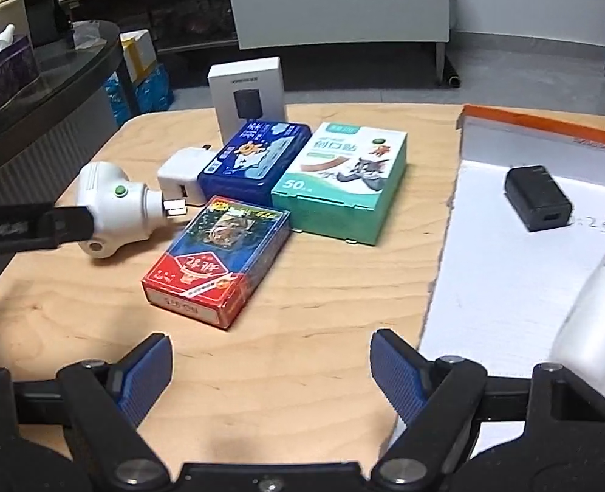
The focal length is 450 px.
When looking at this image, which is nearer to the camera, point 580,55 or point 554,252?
point 554,252

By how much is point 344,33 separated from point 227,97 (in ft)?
3.051

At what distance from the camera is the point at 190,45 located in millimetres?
1297

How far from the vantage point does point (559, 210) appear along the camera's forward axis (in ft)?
0.880

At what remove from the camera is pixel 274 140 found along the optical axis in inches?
13.25

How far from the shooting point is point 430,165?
0.351 metres

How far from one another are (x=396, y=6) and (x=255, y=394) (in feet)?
3.750

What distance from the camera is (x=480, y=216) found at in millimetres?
296

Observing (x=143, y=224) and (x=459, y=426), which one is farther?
(x=143, y=224)

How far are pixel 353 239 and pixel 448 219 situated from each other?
0.227ft

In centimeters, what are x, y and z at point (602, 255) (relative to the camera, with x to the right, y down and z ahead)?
(20.1, 0.7, 25.6)

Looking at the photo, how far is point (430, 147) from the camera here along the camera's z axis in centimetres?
37.1

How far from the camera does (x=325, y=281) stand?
0.270 meters

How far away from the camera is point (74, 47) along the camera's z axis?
0.577 meters

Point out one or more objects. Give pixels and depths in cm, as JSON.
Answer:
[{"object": "red card box", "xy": [217, 270], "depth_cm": 25.9}, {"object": "green plaster box", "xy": [341, 182], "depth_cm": 29.0}, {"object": "blue box", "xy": [256, 164], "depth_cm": 31.3}, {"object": "orange-rimmed tray", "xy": [590, 138], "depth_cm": 28.8}, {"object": "white carton", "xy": [247, 97], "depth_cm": 35.6}, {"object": "wooden bench", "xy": [311, 322], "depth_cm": 25.0}]

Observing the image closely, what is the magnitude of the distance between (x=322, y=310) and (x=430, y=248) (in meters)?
0.083

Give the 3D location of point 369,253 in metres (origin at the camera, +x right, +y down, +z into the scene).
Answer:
(0.042, 0.005, 0.284)

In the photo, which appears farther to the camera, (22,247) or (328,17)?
(328,17)
